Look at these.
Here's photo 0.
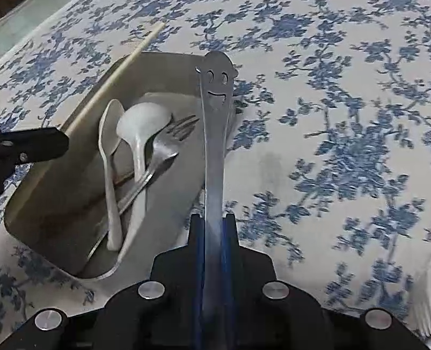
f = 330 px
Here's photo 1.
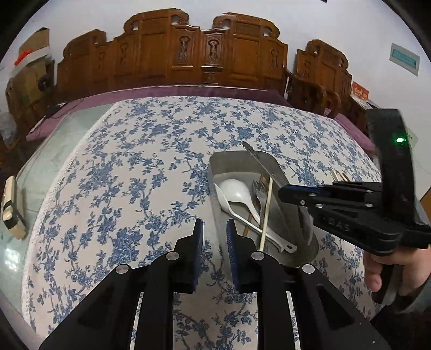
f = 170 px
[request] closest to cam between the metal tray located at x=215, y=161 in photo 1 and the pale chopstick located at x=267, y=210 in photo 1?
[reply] pale chopstick
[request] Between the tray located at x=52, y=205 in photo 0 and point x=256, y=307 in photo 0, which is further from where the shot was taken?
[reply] tray located at x=52, y=205 in photo 0
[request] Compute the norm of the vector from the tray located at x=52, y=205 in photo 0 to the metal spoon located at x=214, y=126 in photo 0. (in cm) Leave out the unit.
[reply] 20.2
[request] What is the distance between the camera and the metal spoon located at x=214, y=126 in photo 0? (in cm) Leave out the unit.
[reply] 14.1
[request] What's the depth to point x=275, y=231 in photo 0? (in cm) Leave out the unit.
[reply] 23.5
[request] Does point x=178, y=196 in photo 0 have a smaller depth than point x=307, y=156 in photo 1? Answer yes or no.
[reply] Yes.
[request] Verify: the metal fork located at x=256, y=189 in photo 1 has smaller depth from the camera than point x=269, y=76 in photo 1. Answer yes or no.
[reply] Yes.
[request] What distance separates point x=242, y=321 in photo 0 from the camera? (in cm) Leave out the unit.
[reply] 7.6
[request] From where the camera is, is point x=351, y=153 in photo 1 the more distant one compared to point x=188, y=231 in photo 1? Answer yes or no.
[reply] Yes.
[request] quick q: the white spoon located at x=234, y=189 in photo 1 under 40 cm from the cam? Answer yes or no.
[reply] Yes.
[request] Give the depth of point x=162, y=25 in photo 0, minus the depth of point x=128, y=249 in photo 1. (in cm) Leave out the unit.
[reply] 22.7
